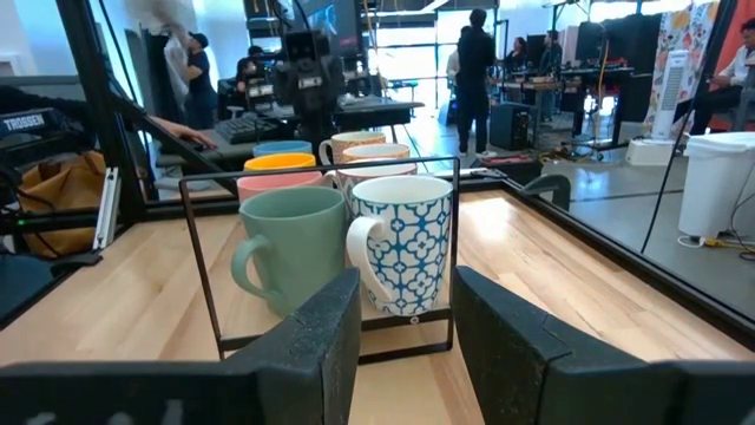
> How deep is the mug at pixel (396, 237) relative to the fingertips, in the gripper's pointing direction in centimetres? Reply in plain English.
Approximately 17.9cm.
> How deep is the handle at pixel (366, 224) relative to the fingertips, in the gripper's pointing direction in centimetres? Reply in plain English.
Approximately 16.8cm.
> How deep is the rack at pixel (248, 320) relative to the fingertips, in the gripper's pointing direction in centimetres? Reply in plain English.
Approximately 17.6cm.
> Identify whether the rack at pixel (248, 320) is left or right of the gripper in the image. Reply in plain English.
Looks like left.
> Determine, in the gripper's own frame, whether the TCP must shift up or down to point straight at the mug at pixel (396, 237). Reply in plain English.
To aim directly at the mug at pixel (396, 237), the end effector must shift, in its own frame, down.
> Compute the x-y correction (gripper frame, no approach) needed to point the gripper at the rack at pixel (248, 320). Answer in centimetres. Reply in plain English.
Move the gripper 11.7cm to the left and 14.3cm down.
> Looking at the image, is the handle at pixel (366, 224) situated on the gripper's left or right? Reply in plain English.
The handle at pixel (366, 224)? left.
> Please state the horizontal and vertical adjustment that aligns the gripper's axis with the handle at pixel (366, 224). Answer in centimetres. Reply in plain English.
It's 1.6cm to the left and 5.2cm down.
